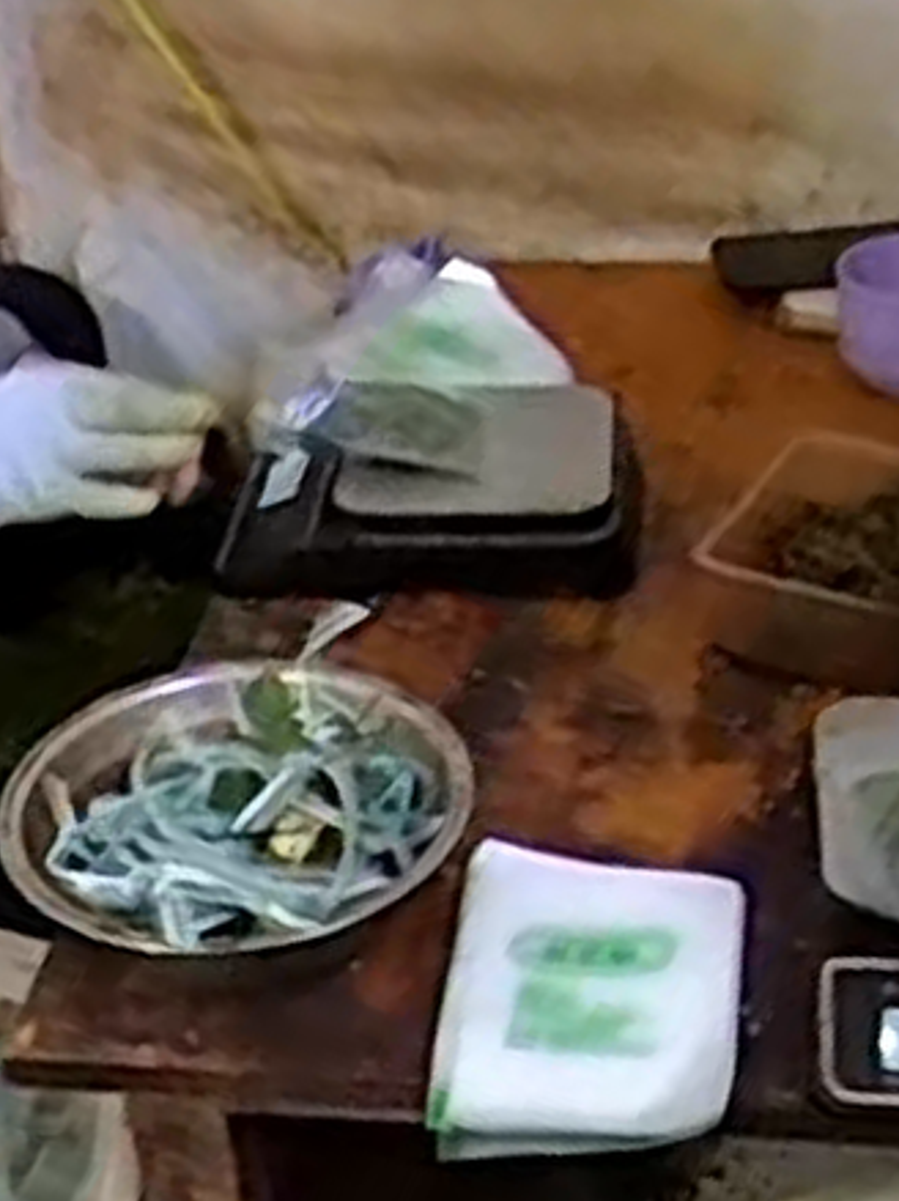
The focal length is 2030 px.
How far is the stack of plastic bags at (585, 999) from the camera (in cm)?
81.0
